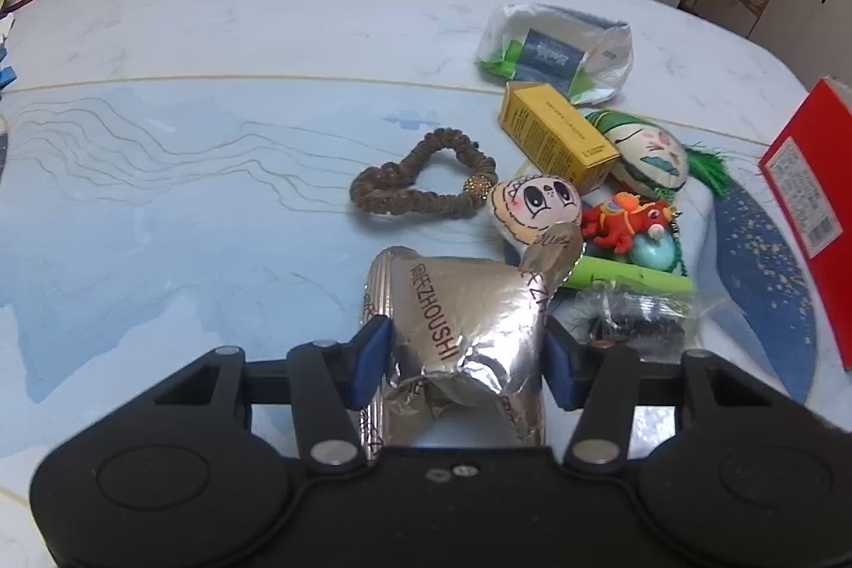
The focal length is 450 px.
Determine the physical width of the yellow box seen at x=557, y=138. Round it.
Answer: 4 cm
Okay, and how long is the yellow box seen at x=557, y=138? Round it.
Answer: 8 cm
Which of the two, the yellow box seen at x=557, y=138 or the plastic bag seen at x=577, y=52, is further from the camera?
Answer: the plastic bag
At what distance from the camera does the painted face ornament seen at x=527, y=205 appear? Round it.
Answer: 21 cm
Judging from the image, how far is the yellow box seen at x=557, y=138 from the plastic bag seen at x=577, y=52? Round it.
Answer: 9 cm
